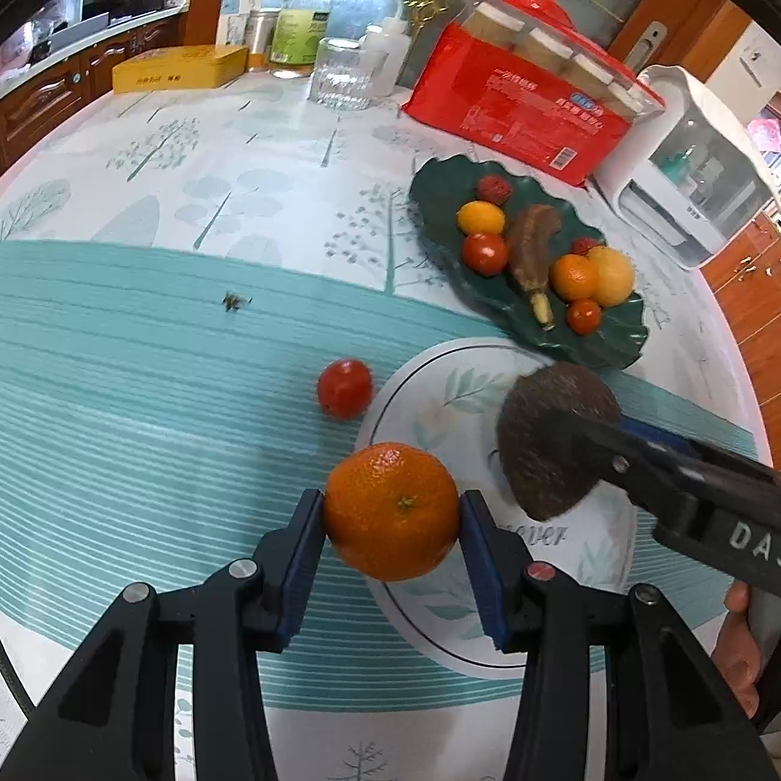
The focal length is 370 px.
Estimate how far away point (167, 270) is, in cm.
18.2
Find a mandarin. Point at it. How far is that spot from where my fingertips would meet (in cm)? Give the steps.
Where the fingertips would meet: at (385, 503), depth ≈ 13.1 cm
Mandarin: at (392, 510), depth ≈ 10.4 cm
Forward = object depth − fingertip depth = 10.4 − 13.1 = -2.7 cm
Right of the fingertips ≈ 0.2 cm
Down from the fingertips ≈ -0.5 cm
Straight-line distance = √(forward² + right² + down²) = √((-2.7)² + 0.2² + (-0.5)²) = 2.8 cm
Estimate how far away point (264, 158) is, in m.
0.249
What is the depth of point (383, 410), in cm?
18.9
